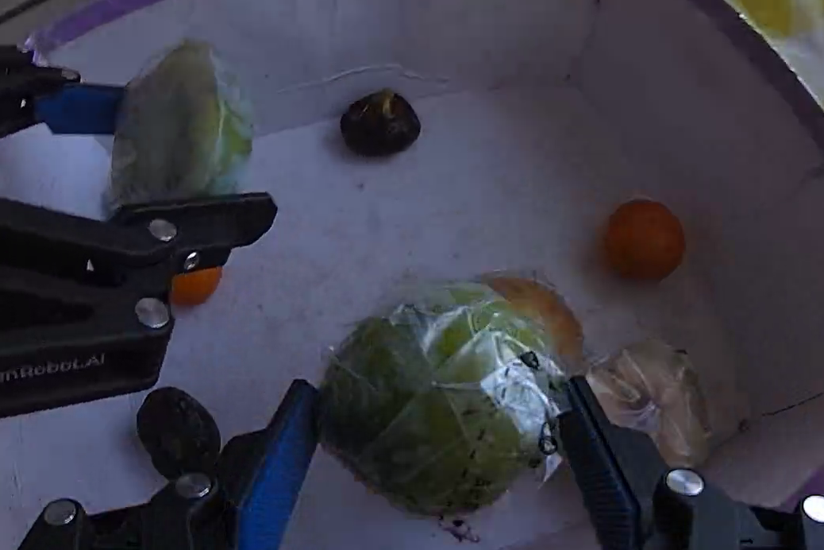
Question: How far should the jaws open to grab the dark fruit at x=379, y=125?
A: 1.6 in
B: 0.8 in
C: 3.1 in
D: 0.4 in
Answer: A

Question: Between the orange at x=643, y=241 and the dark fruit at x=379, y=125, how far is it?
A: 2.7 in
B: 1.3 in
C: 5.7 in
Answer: C

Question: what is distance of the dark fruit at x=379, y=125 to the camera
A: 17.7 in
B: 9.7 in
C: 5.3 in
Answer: B

